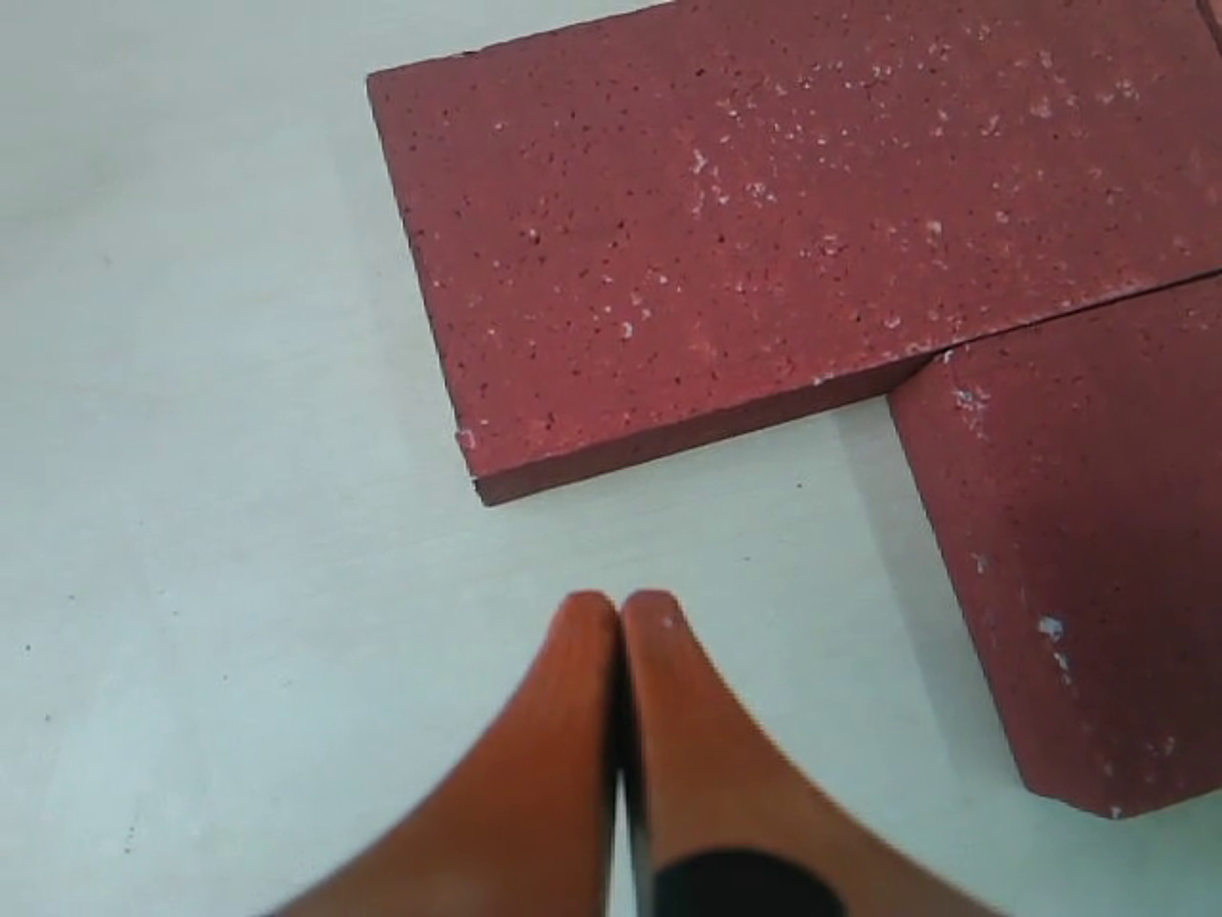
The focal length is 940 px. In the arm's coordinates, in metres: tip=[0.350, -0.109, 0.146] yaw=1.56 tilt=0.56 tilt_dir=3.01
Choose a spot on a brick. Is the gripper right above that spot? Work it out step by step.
Brick: at (1062, 440)
Where the gripper would land: (572, 631)
Offset right in the picture ≈ 0.121 m
Offset up in the picture ≈ 0.050 m
Picture right, in the arm's axes = (cos(yaw), sin(yaw)) = (cos(1.56), sin(1.56)) = (0.011, 1.000)
Picture up, in the arm's axes = (-sin(yaw), cos(yaw)) = (-1.000, 0.011)
Move = offset right × picture right + offset up × picture up = 0.121 × (0.011, 1.000) + 0.050 × (-1.000, 0.011) = (-0.049, 0.122) m
New position = tip + move = (0.350, -0.109) + (-0.049, 0.122) = (0.301, 0.013) m
Length of the move = √((-0.049)² + 0.122²) = 0.131 m
Lined up (within 0.02 m)? 0.131 ≥ 0.02, so no
